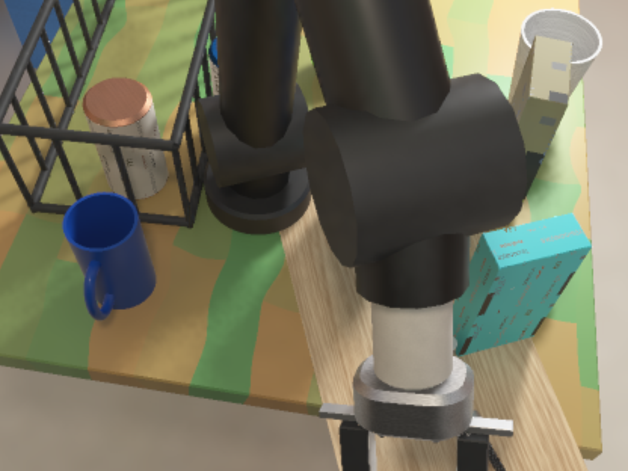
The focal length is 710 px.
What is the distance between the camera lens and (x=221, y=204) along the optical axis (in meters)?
0.750

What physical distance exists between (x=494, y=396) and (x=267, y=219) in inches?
11.39

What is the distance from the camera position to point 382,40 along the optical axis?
1.163ft

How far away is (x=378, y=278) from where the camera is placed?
0.396m

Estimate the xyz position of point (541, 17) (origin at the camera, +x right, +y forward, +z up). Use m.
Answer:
(0.264, 0.832, 0.253)

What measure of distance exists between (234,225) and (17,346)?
24.3 cm

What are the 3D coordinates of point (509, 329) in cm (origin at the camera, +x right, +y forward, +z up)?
(18.8, 67.4, -9.1)

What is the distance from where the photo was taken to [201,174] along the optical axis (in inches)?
31.55

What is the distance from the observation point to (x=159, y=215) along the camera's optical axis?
76.8 cm

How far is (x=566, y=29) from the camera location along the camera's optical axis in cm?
84.0

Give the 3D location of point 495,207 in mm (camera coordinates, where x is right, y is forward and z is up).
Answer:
(97, 378, 15)

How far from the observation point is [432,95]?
1.196 feet

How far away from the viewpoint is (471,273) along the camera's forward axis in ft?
2.020

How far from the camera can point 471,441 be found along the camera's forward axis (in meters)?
0.440
